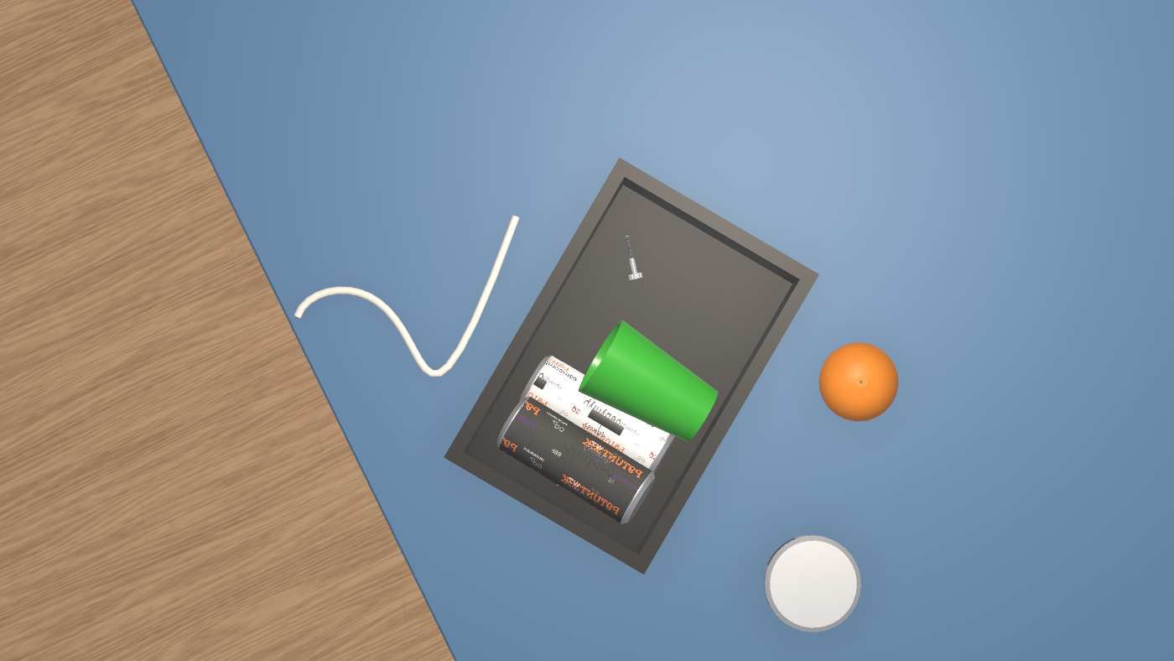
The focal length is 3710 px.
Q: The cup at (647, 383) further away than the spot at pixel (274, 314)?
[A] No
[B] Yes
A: [A] No
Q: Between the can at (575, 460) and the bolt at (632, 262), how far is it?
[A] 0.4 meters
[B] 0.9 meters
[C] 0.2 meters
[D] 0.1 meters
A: [C] 0.2 meters
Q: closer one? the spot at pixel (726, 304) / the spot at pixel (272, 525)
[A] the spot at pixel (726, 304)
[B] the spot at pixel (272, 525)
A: [A] the spot at pixel (726, 304)
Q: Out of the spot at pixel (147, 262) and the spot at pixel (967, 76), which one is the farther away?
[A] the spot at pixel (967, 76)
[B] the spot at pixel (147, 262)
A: [B] the spot at pixel (147, 262)
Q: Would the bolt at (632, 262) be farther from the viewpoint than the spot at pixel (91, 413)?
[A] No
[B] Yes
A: [A] No
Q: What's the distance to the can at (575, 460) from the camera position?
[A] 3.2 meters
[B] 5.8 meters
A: [A] 3.2 meters
